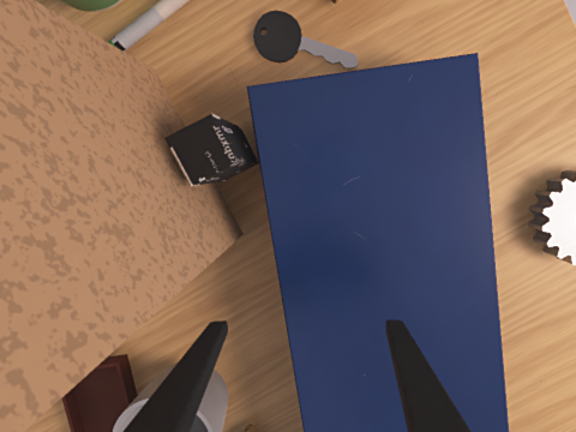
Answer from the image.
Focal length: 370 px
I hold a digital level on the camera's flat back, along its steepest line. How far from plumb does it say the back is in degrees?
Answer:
81°
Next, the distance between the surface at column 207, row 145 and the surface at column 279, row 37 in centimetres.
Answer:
9 centimetres
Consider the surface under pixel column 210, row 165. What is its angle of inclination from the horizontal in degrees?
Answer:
0°
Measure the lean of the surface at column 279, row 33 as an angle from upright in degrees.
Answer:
90°
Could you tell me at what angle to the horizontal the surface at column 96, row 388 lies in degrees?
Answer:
0°
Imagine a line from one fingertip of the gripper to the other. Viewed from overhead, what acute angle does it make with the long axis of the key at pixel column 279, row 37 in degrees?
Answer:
10°
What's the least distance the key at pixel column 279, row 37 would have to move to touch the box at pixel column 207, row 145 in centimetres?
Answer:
4 centimetres
